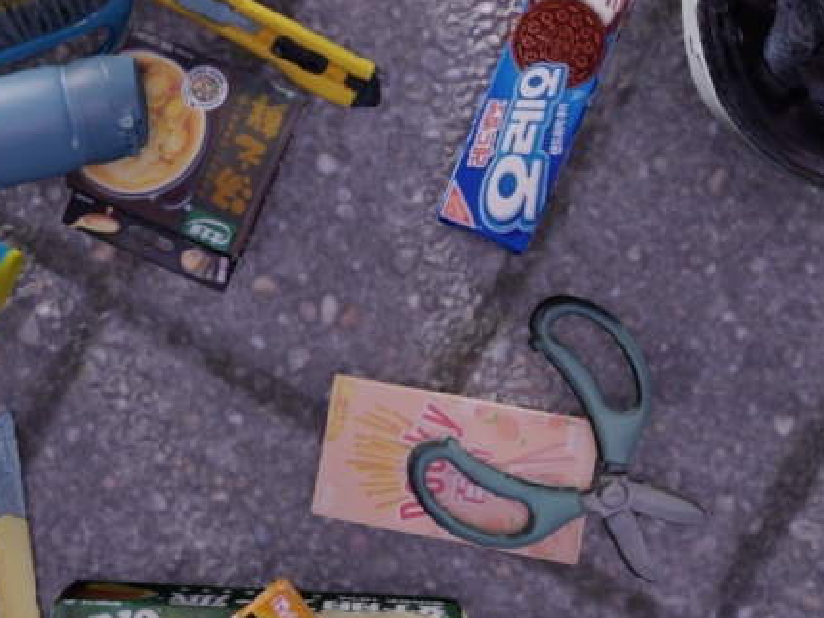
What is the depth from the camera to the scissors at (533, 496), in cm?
100.4
